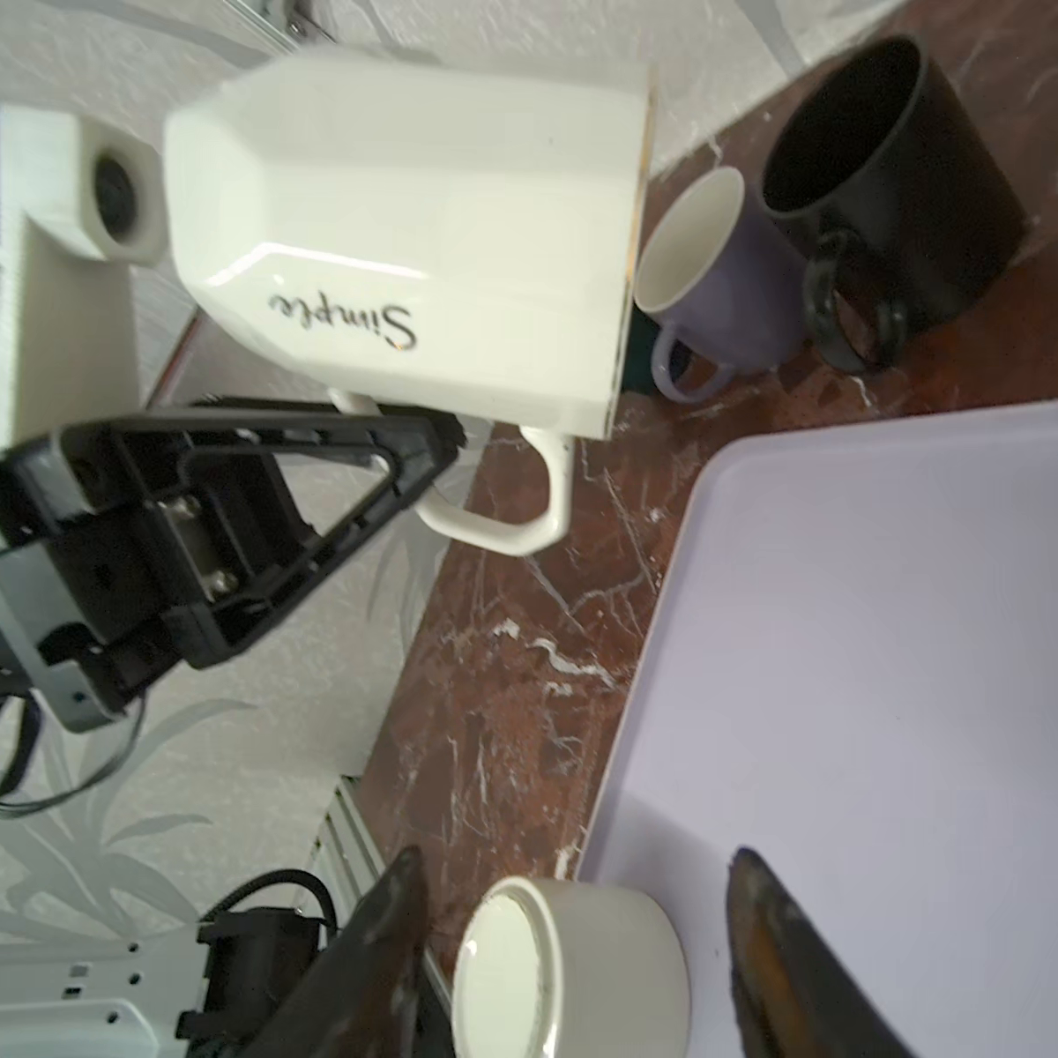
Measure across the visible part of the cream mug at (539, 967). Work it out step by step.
Real span ≈ 10.9 cm
Endpoints: (456, 967), (688, 967)
Span in pixels = 688 − 456 = 232 px
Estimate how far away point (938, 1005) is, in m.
0.20
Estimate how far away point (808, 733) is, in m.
0.28
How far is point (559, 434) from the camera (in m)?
0.16
